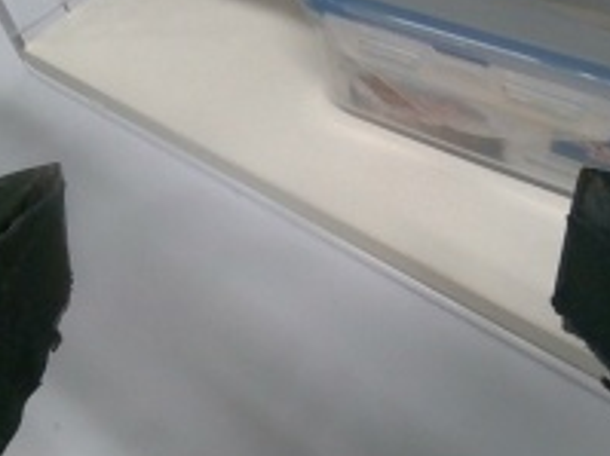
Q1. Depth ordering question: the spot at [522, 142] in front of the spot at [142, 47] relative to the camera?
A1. yep

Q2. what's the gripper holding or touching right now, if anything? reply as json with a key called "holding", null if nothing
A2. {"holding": null}

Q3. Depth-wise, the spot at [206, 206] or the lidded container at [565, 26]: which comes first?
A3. Closer: the lidded container at [565, 26]

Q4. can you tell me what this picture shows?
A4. a clear plastic container with blue along its top edge sits on a cream-coloured surface with a raised rim, with a pale grey-white area in front and two dark gripper fingers at the sides.

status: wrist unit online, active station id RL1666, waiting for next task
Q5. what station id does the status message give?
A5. the station id is RL1666.

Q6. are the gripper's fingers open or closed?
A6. the fingers are open, with a wide gap between them.

